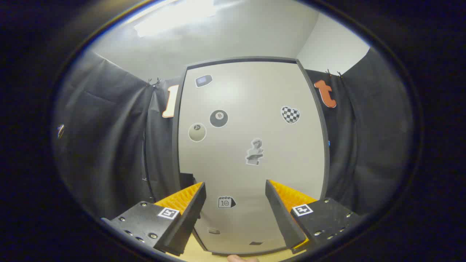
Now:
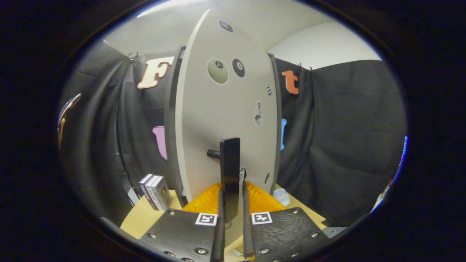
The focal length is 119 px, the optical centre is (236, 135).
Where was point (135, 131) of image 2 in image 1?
[162, 158]
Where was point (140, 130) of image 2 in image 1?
[167, 160]
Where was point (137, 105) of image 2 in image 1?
[164, 135]
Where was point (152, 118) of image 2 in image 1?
hidden
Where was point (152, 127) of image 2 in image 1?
hidden
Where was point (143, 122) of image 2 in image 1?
[169, 150]
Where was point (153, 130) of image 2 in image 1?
hidden
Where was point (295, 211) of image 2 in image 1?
on the gripper
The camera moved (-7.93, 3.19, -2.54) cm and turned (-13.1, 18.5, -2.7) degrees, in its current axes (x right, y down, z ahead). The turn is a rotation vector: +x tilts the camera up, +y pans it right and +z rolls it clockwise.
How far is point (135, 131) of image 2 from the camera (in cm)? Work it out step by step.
Same point in image 1: (162, 158)
Lens distortion: too large to triangulate
Depth ≈ 51.1 cm
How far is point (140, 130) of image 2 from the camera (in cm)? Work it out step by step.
Same point in image 1: (167, 160)
Lens distortion: too large to triangulate
Depth ≈ 52.0 cm
